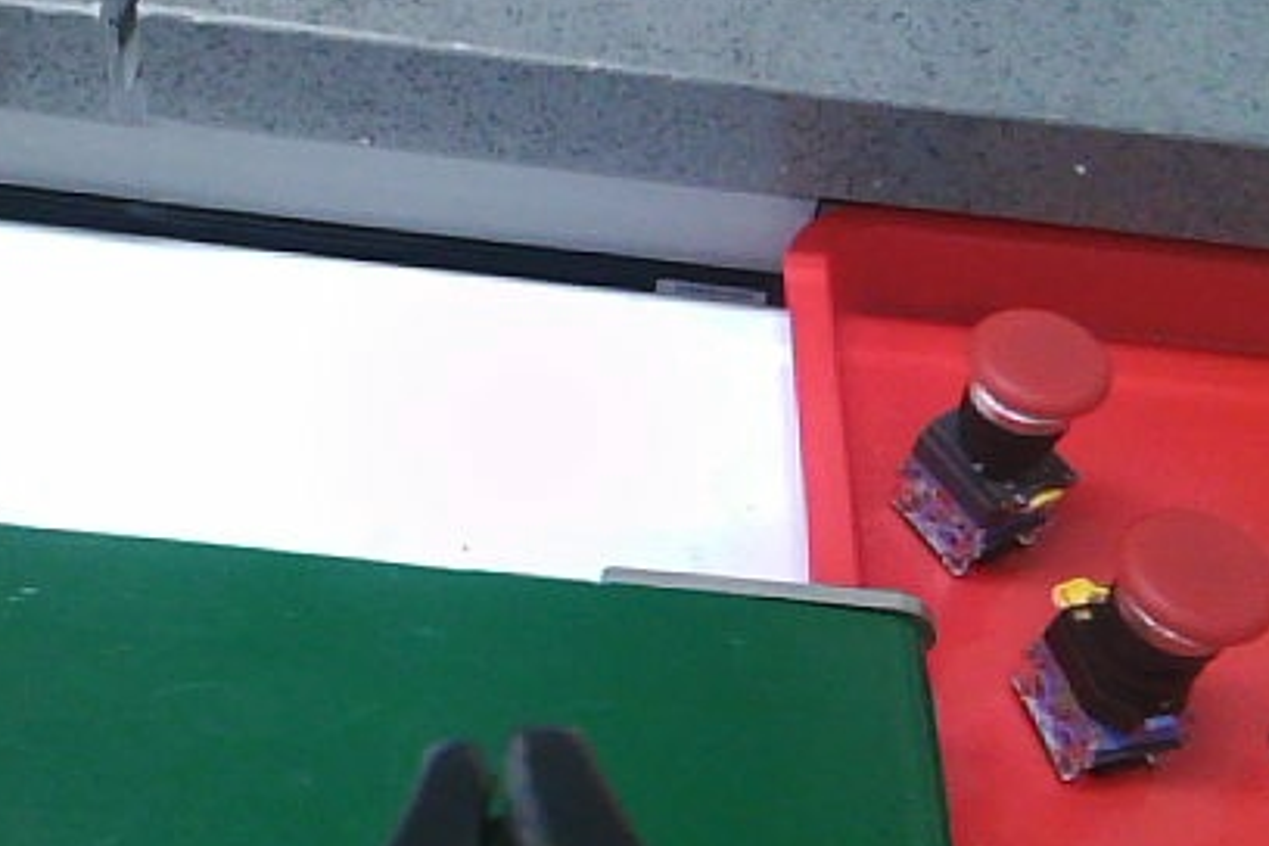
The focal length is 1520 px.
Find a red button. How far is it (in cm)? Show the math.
Pixel: (1192, 586)
Endpoints: (1195, 514), (1195, 654)
Size in the image = 654 − 514 = 140 px
Physical size ≈ 3.6 cm
Depth = focal length × physical size / size in the image = 1520 × 3.6 / 140 = 39.1 cm
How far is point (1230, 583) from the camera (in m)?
0.361
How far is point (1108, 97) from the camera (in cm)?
46.0
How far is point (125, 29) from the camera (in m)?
0.463
